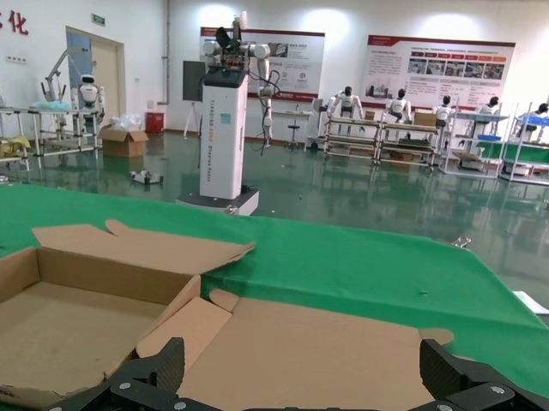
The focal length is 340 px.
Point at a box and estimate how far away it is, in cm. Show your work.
Pixel: (118, 143)
Opposite edges: (102, 140), (144, 144)
Size in pixels = sqrt((144 - 102)^2 + (144 - 140)^2) = 42 px
Actual size: about 63.1 cm
Distance from the camera = focal length * actual size / size in pixels = 340 * 63.1 / 42 = 510.8 cm
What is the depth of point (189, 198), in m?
2.67
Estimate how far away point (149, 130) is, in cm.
680.8
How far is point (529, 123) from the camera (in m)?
5.13
